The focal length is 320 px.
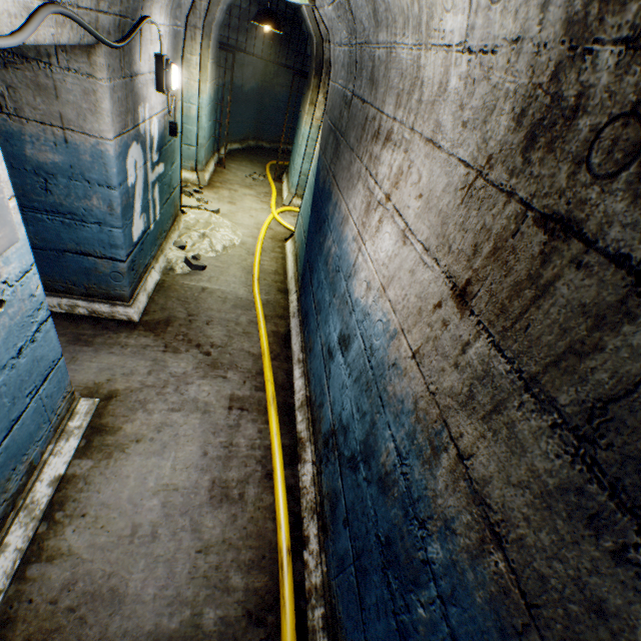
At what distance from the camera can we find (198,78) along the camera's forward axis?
17.1ft

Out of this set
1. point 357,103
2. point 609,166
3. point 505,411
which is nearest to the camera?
point 609,166

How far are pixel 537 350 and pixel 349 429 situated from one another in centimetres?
126

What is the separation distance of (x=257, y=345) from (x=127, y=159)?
6.35 ft

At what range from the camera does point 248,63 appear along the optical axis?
25.5 ft

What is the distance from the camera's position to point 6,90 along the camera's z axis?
77.9 inches

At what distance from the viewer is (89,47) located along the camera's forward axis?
1.89 meters

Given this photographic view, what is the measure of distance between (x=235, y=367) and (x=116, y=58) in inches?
95.2

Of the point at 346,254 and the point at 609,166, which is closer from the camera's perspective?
the point at 609,166

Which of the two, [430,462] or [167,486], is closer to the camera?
[430,462]

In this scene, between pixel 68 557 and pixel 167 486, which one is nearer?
pixel 68 557

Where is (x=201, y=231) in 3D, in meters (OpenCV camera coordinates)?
(-1.68, -1.26, 4.54)

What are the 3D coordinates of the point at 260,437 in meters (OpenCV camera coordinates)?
(-0.48, 0.94, 2.59)

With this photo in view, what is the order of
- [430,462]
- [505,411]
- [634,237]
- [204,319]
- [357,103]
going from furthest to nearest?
[204,319]
[357,103]
[430,462]
[505,411]
[634,237]

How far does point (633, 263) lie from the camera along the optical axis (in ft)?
1.99

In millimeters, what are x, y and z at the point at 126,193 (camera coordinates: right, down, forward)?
(-1571, -1027, 2598)

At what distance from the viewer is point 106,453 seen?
219cm

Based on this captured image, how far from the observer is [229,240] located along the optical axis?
474 cm

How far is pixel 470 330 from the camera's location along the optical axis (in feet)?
3.36

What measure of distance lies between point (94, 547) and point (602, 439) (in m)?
2.41

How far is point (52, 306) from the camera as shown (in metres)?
2.92

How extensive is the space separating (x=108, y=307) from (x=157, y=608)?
7.89 feet

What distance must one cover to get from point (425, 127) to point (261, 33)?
8.75 m
